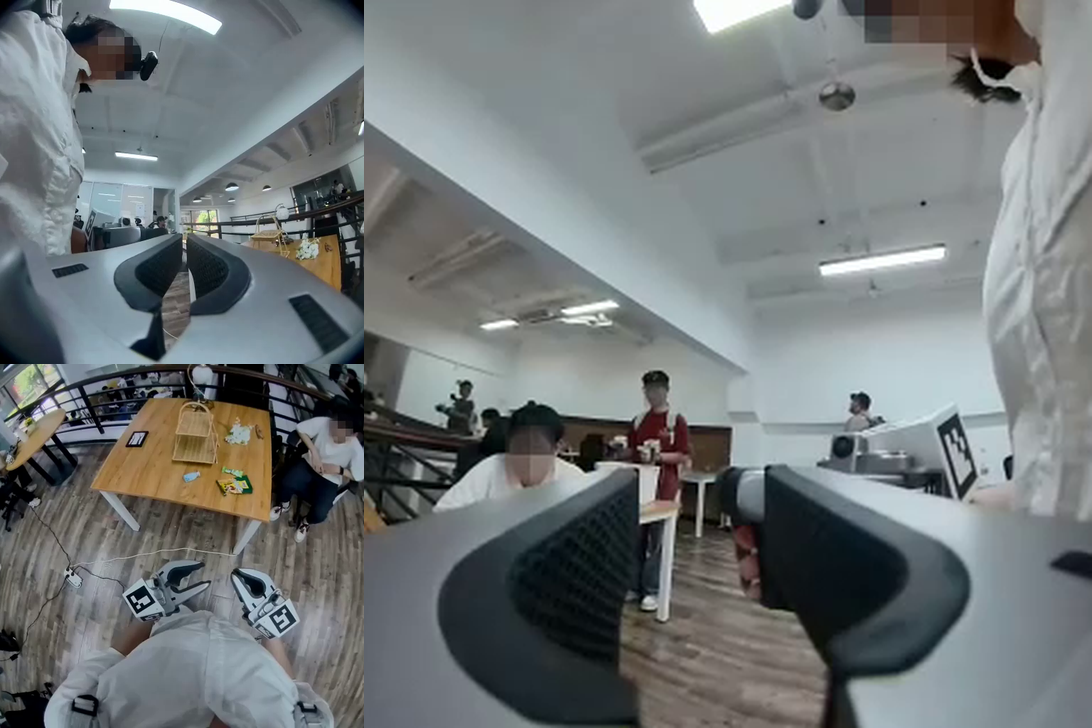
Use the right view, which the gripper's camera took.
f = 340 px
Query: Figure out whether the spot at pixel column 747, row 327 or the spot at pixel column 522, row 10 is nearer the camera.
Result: The spot at pixel column 522, row 10
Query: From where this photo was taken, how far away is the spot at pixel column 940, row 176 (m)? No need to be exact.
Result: Approximately 2.6 m
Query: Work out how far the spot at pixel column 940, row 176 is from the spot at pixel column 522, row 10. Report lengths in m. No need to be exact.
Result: Approximately 3.6 m
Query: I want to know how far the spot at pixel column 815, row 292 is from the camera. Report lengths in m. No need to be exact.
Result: Approximately 4.3 m
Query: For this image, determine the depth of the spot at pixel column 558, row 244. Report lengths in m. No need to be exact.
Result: Approximately 1.8 m
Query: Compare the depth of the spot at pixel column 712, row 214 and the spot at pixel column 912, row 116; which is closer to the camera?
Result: The spot at pixel column 912, row 116
